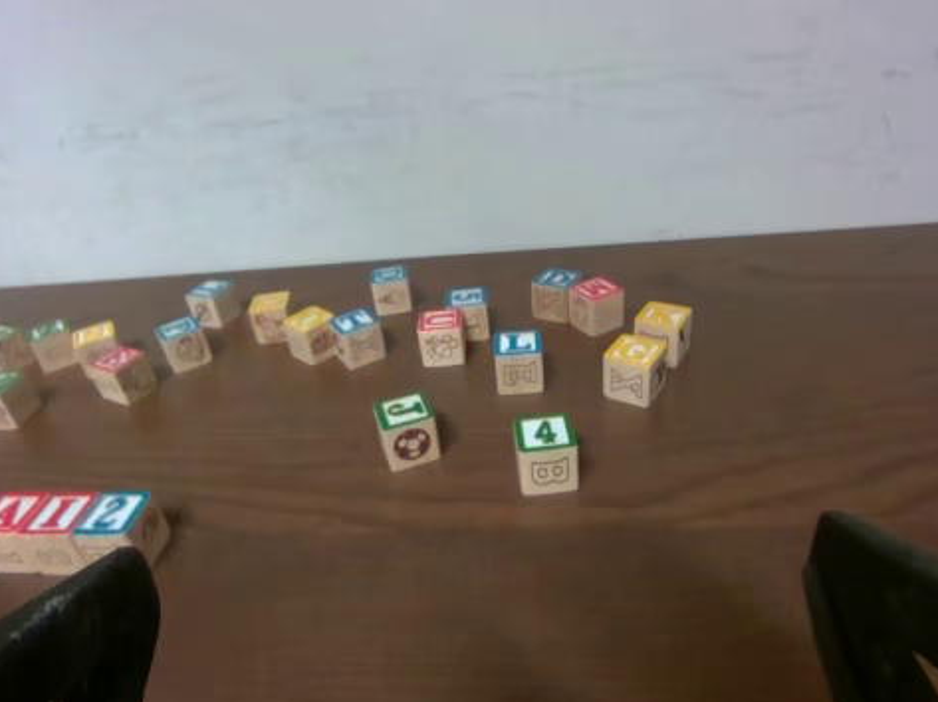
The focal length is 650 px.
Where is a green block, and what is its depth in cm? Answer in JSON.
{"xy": [409, 429], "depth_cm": 35.9}
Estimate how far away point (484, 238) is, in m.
0.61
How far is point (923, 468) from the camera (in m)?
0.32
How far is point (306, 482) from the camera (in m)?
0.37
